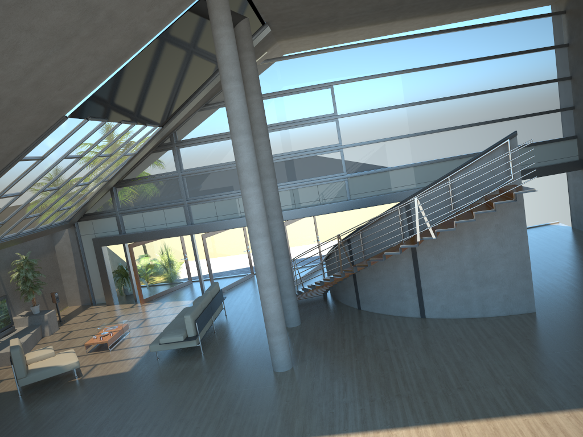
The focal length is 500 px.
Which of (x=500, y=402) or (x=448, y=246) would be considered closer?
(x=500, y=402)

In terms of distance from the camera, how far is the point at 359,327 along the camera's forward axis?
10.9 metres

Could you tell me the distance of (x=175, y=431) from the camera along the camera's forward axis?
7844mm

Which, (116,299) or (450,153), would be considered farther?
(116,299)

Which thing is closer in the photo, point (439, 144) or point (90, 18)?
point (90, 18)

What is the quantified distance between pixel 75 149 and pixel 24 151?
1715mm

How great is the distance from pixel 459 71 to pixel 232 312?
9.61 metres

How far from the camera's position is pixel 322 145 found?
15013mm

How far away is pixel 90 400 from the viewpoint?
31.2 ft

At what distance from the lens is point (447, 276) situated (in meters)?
10.4

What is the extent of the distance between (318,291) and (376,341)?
3017 mm

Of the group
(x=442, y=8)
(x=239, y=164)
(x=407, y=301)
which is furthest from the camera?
(x=442, y=8)

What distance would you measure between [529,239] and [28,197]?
1434 centimetres

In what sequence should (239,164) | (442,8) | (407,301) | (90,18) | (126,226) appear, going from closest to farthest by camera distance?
(90,18) → (239,164) → (407,301) → (442,8) → (126,226)

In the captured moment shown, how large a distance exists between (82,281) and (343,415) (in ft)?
41.0

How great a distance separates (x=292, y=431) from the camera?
288 inches

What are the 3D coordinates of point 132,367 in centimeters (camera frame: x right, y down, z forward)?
(-342, 320, 1084)

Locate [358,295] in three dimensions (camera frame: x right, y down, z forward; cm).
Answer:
(160, 183, 1199)

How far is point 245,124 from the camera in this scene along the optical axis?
8797 millimetres

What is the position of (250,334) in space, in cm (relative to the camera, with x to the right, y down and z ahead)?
(-94, 268, 1160)

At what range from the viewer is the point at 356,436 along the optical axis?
6.90 metres

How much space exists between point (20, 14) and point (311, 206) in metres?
10.1

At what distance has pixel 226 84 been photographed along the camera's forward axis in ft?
28.5
